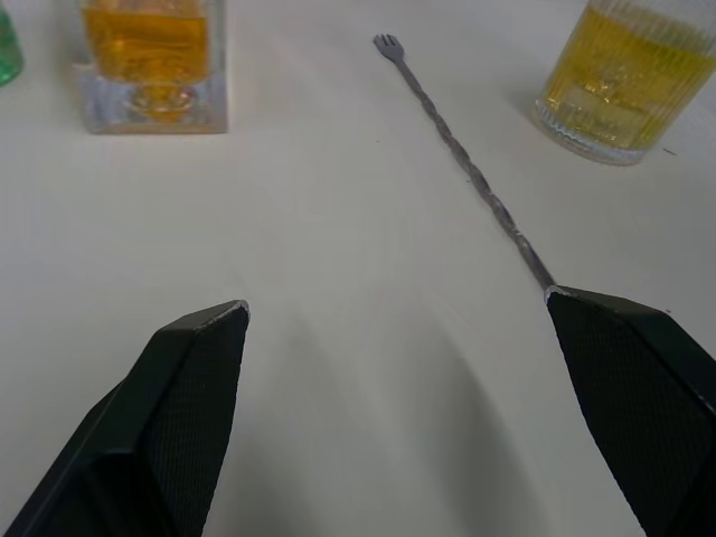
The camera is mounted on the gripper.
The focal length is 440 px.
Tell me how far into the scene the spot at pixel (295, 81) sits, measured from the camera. 23.7 cm
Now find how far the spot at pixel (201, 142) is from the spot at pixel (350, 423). 13.3 cm
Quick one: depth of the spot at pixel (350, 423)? 11.7 cm
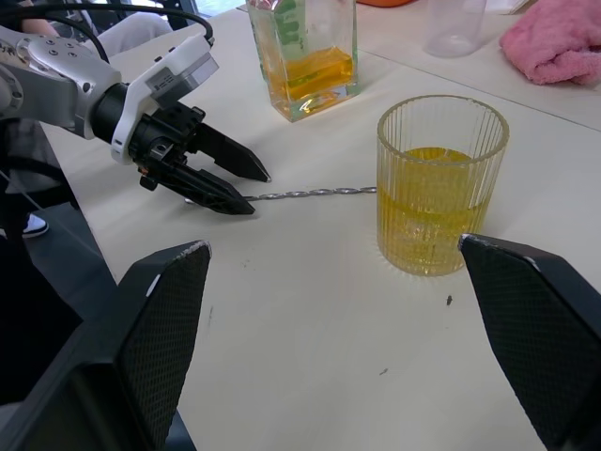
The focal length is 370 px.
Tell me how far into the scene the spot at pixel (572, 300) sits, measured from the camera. 6.4 cm
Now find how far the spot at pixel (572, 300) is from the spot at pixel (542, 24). 43.2 cm
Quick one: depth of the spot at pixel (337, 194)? 31.3 cm
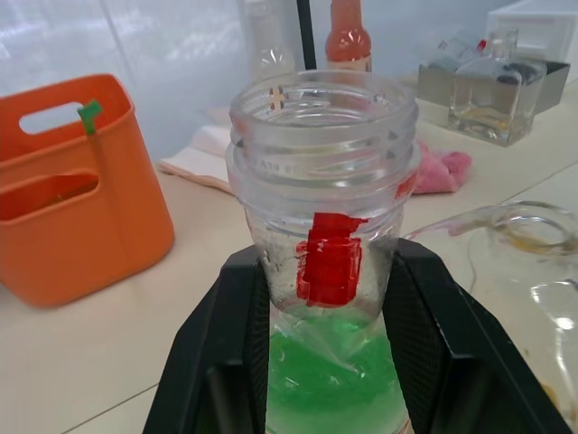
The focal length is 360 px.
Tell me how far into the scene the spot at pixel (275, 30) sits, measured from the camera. 41.4 cm
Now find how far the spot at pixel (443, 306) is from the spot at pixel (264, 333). 3.6 cm
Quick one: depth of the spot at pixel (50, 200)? 27.2 cm
